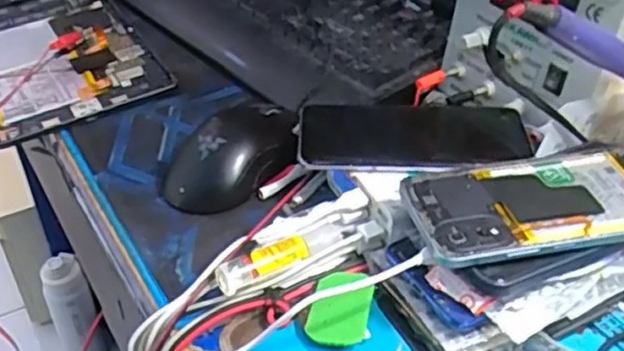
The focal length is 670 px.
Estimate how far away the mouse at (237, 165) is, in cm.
50.7
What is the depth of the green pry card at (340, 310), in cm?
39.7
